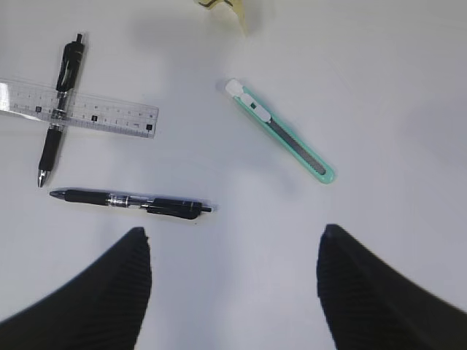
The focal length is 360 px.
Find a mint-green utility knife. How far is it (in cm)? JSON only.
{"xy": [242, 95], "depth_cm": 32.1}
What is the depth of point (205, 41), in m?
0.340
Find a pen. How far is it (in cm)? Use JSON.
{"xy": [185, 209], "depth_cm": 31.8}
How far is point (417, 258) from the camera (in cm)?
31.4
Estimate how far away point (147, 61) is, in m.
0.341
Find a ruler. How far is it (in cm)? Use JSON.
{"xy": [25, 100], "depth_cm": 34.2}
